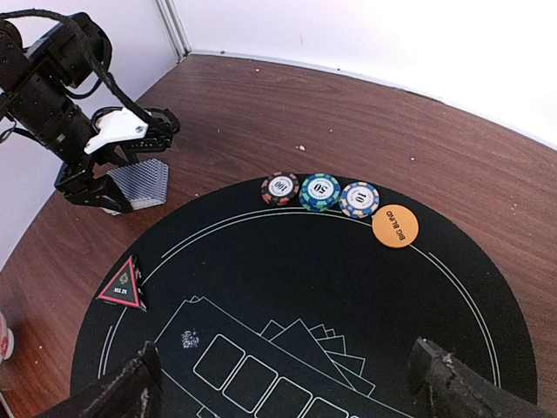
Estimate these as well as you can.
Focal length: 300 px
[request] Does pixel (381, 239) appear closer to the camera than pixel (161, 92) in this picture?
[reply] yes
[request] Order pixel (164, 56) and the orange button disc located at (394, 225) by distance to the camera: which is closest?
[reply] orange button disc located at (394, 225)
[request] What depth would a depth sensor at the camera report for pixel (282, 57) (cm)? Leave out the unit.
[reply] 50.6
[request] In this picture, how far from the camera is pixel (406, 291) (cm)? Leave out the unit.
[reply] 25.1
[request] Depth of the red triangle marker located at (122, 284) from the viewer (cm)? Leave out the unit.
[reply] 28.3
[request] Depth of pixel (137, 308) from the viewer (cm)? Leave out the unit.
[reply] 27.6
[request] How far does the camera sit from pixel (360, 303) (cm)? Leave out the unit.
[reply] 25.3
